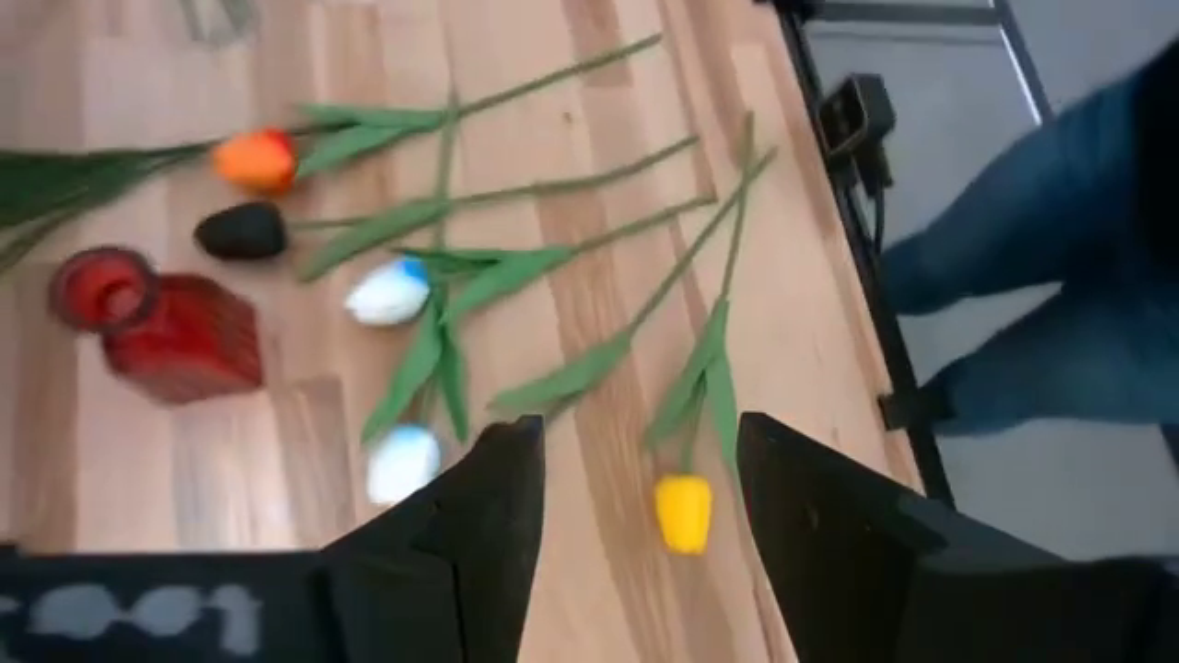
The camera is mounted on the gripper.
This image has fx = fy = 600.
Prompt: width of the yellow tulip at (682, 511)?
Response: ~1.3 inches

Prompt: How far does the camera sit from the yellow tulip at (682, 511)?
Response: ~13.3 inches

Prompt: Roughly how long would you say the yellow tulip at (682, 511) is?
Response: ~1.8 inches

